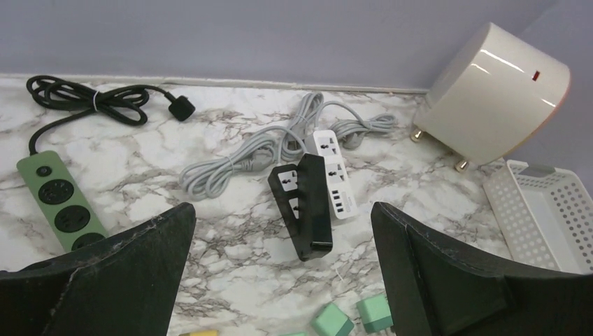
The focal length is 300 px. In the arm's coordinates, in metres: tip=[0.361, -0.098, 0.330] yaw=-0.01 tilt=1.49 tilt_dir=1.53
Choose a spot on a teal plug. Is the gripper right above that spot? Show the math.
Teal plug: pixel (373, 307)
Where the gripper would land: (218, 318)
Error right in the picture ~ 0.219 m
Error up in the picture ~ 0.020 m
Picture right, in the arm's axes = (cos(yaw), sin(yaw)) = (cos(-0.01), sin(-0.01)) = (1.000, -0.010)
Picture up, in the arm's axes = (-sin(yaw), cos(yaw)) = (0.010, 1.000)
Move = error right * picture right + error up * picture up = 0.219 * (1.000, -0.010) + 0.020 * (0.010, 1.000) = (0.219, 0.018) m
New position = tip + move = (0.361, -0.098) + (0.219, 0.018) = (0.580, -0.080) m
Length of the move = sqrt(0.219**2 + 0.018**2) = 0.220 m
Lined up (within 0.02 m)? 0.220 >= 0.02, so no
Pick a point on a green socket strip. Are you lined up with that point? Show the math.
Green socket strip: pixel (79, 230)
Where the gripper would land: (218, 318)
Error right in the picture ~ -0.185 m
Error up in the picture ~ 0.086 m
Picture right, in the arm's axes = (cos(yaw), sin(yaw)) = (cos(-0.01), sin(-0.01)) = (1.000, -0.010)
Picture up, in the arm's axes = (-sin(yaw), cos(yaw)) = (0.010, 1.000)
Move = error right * picture right + error up * picture up = -0.185 * (1.000, -0.010) + 0.086 * (0.010, 1.000) = (-0.184, 0.088) m
New position = tip + move = (0.361, -0.098) + (-0.184, 0.088) = (0.177, -0.010) m
Length of the move = sqrt((-0.184)**2 + 0.088**2) = 0.204 m
Lined up (within 0.02 m)? 0.204 >= 0.02, so no
